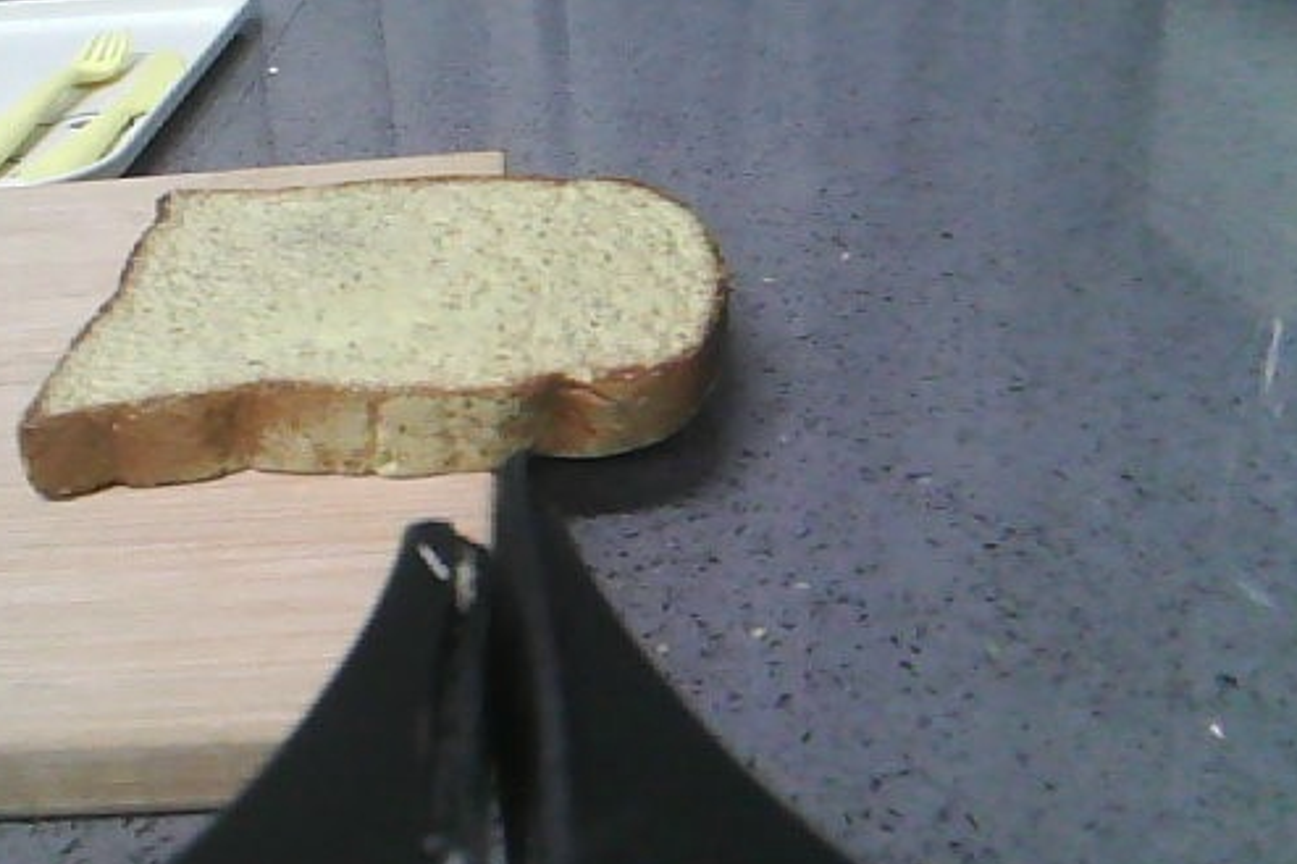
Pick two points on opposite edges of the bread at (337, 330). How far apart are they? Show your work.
Real span: about 13.9 cm
Edges: (71, 346), (727, 307)
Span in pixels = sqrt((727 - 71)^2 + (346 - 307)^2) = 657 px
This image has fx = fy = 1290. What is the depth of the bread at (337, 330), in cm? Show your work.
Depth = focal length * real span / span in pixels = 1290 * 13.9 / 657 = 27.3 cm
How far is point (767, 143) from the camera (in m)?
0.44
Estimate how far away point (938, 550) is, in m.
0.24
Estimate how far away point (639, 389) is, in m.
0.25
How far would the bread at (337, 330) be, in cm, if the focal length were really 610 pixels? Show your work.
Depth = focal length * real span / span in pixels = 610 * 13.9 / 657 = 12.9 cm
